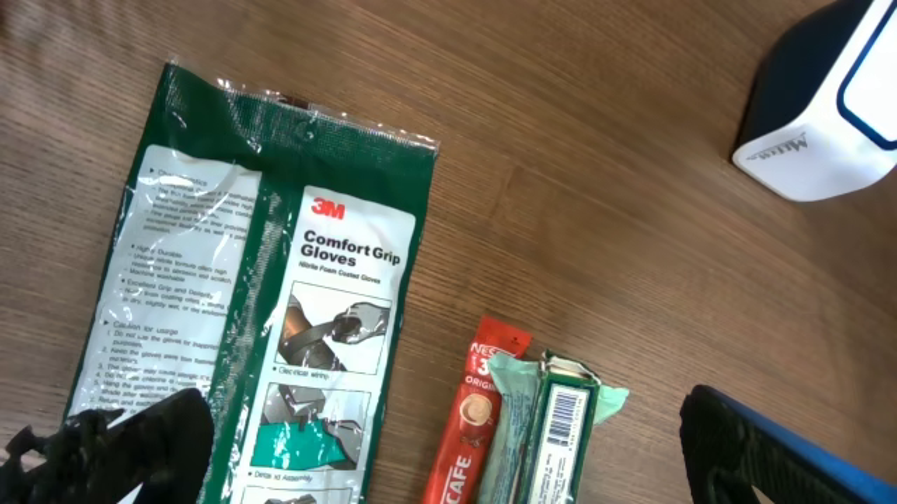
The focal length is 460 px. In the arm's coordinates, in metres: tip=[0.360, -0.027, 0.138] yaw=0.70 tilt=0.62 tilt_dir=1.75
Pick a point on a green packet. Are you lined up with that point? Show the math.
Green packet: at (552, 429)
Going straight down, the gripper lands at: (354, 341)
Error right in the image ≈ 0.080 m
Error up in the image ≈ -0.036 m
Image right, in the arm's axes = (cos(yaw), sin(yaw)) = (cos(0.70), sin(0.70)) = (0.765, 0.644)
Image up, in the arm's axes = (-sin(yaw), cos(yaw)) = (-0.644, 0.765)
Move = error right × image right + error up × image up = 0.080 × (0.765, 0.644) + (-0.036) × (-0.644, 0.765) = (0.084, 0.024) m
Target = tip + move = (0.360, -0.027) + (0.084, 0.024) = (0.444, -0.003) m
Distance to move = √(0.084² + 0.024²) = 0.087 m
Lined up (within 0.02 m)? 0.087 ≥ 0.02, so no
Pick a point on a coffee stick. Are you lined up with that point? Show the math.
Coffee stick: at (470, 434)
Going straight down, the gripper lands at: (354, 341)
Error right in the image ≈ 0.064 m
Error up in the image ≈ -0.054 m
Image right, in the arm's axes = (cos(yaw), sin(yaw)) = (cos(0.70), sin(0.70)) = (0.765, 0.644)
Image up, in the arm's axes = (-sin(yaw), cos(yaw)) = (-0.644, 0.765)
Move = error right × image right + error up × image up = 0.064 × (0.765, 0.644) + (-0.054) × (-0.644, 0.765) = (0.084, 0.000) m
Target = tip + move = (0.360, -0.027) + (0.084, 0.000) = (0.444, -0.027) m
Distance to move = √(0.084² + 0.000²) = 0.084 m
Lined up (within 0.02 m)? 0.084 ≥ 0.02, so no
